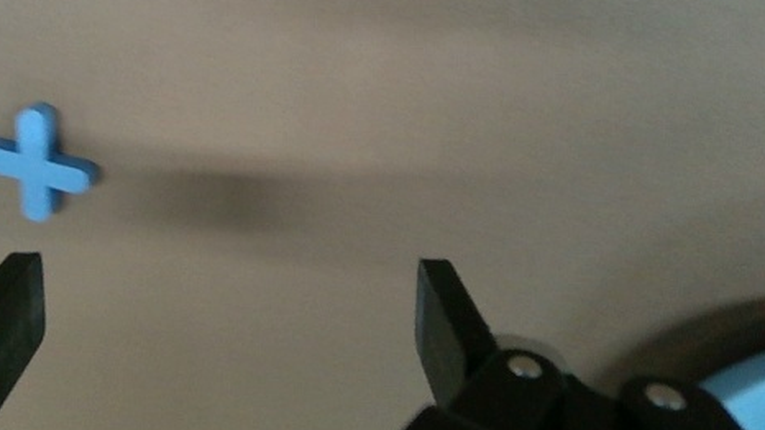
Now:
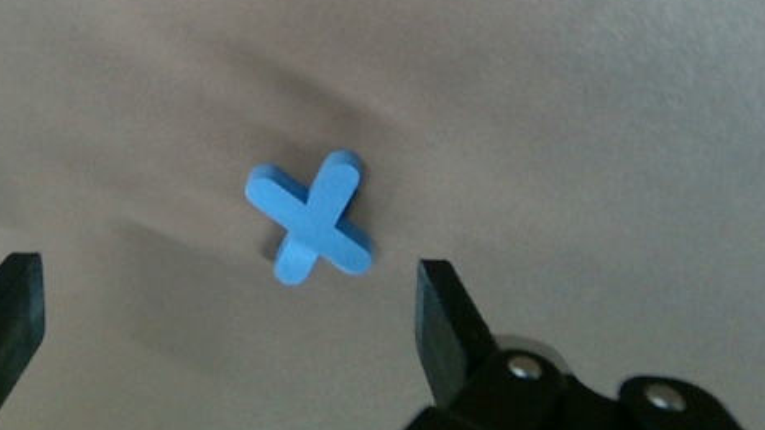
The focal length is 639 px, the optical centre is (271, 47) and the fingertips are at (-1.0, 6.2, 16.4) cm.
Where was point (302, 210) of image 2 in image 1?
[19, 158]
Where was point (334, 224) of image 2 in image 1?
[46, 159]
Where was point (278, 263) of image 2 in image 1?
[23, 206]
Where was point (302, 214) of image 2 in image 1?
[21, 161]
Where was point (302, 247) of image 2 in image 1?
[30, 185]
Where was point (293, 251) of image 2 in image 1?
[28, 193]
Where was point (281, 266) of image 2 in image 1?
[27, 208]
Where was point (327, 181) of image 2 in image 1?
[23, 128]
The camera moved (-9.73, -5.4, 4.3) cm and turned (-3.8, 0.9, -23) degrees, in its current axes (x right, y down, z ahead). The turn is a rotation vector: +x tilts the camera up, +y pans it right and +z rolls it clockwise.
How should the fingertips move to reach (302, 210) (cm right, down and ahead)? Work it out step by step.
Same point in image 1: (19, 158)
Lens distortion: small
With the camera's turn undone = (19, 158) rotated by (3.8, -0.9, 23) degrees = (-6, 7)
Shift in x = -6 - 302 = -308 px
Pixels from centre = -6 - 271 = -277 px
Depth = (focal length · move right - pixels from centre · move ahead) / shift = (639 · (-9.73) - (-277) · 4.3) / (-308) = (-6217.47 - (-1191.1)) / (-308) = -5026.37 / (-308) = 16.3 cm
Right of the camera = (x - centre x) · depth / focal length = (302 - 271) · 16.3 / 639 = 0.8 cm
Down from the camera = (y - centre y) · depth / focal length = (210 - 47) · 16.3 / 639 = 4.2 cm
Offset = (right, down, depth) - fingertips = (0.8, 4.2, 16.3) - (-1.0, 6.2, 16.4) = (1.8, -2.0, -0.1) cm
If I closed now, would that point be between the fingertips? no
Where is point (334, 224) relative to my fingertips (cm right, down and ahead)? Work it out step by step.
Same point in image 1: (46, 159)
Lens distortion: small
With the camera's turn undone = (46, 159) rotated by (3.8, -0.9, 23) degrees = (18, 19)
Shift in x = 18 - 334 = -316 px
Pixels from centre = 18 - 271 = -253 px
Depth = (focal length · move right - pixels from centre · move ahead) / shift = (639 · (-9.73) - (-253) · 4.3) / (-316) = (-6217.47 - (-1087.9)) / (-316) = -5129.57 / (-316) = 16.2 cm
Right of the camera = (x - centre x) · depth / focal length = (334 - 271) · 16.2 / 639 = 1.6 cm
Down from the camera = (y - centre y) · depth / focal length = (224 - 47) · 16.2 / 639 = 4.5 cm
Offset = (right, down, depth) - fingertips = (1.6, 4.5, 16.2) - (-1.0, 6.2, 16.4) = (2.6, -1.7, -0.2) cm
If I closed now, would that point be between the fingertips? maybe
